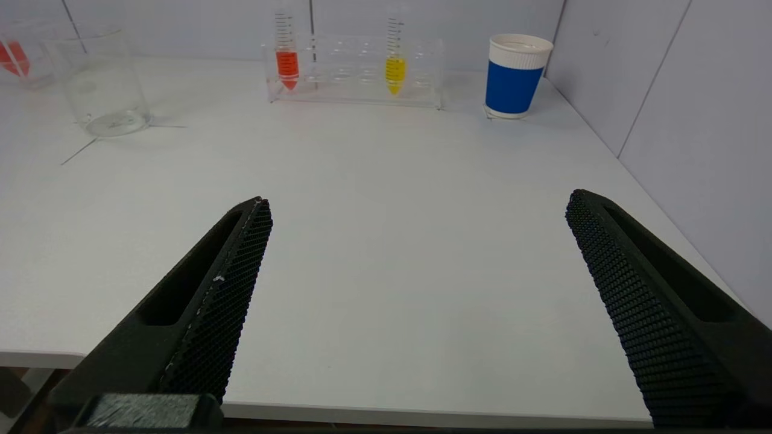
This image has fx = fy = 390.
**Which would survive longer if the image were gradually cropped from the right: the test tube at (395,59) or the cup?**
the test tube

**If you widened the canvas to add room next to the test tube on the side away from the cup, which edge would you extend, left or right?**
left

